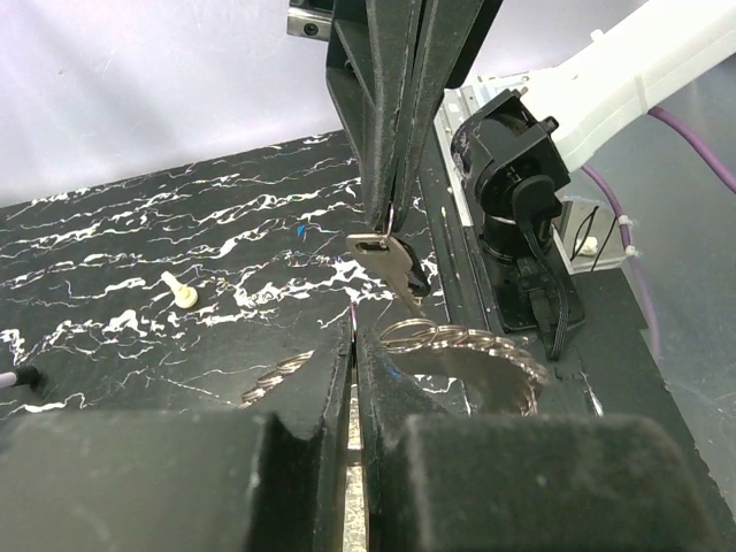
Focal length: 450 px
Tell me the distance from the camera to the silver key located at (389, 255). [cm] Tell me briefly. About 16.6 centimetres from the camera.
Compare the depth of the spot at (444, 216) and the spot at (52, 100); which is closer to the camera? Answer in a sentence. I'd say the spot at (444, 216).
What's the depth to the spot at (106, 326) (cm)? Tell me briefly. About 49.7 centimetres.
What's the z-distance of the spot at (516, 270) from the camera (cm)? Tell me briefly. About 42.6 centimetres.
Estimate the distance from the camera to the spot at (269, 217). [cm] Answer in a sentence. The camera is 54.5 centimetres from the spot at (269, 217).
